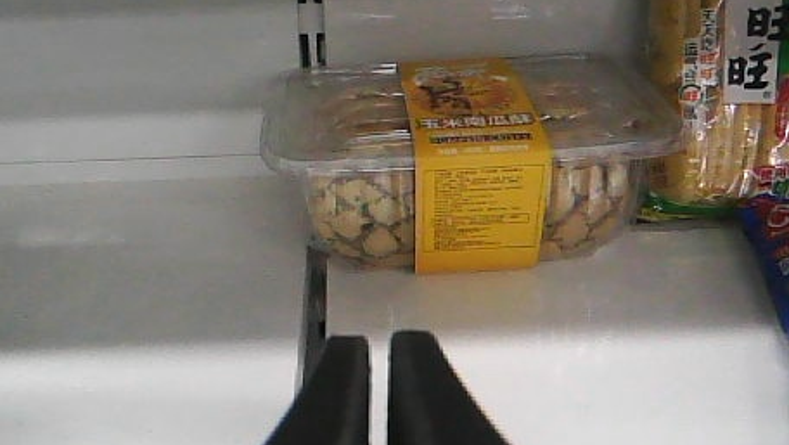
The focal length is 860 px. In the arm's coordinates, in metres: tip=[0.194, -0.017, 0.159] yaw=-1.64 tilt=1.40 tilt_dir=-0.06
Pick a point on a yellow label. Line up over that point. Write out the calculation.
Yellow label: pixel (480, 137)
Going straight down, the gripper lands at: (373, 397)
Offset right in the image ~ 0.056 m
Offset up in the image ~ 0.326 m
Image right, in the arm's axes = (cos(yaw), sin(yaw)) = (cos(-1.64), sin(-1.64)) = (-0.069, -0.998)
Image up, in the arm's axes = (-sin(yaw), cos(yaw)) = (0.998, -0.069)
Move = offset right * image right + offset up * image up = 0.056 * (-0.069, -0.998) + 0.326 * (0.998, -0.069) = (0.321, -0.078) m
Target = tip + move = (0.194, -0.017) + (0.321, -0.078) = (0.515, -0.095) m
Length of the move = sqrt(0.321**2 + (-0.078)**2) = 0.330 m
Already lined up (within 0.02 m)? 0.330 >= 0.02, so no
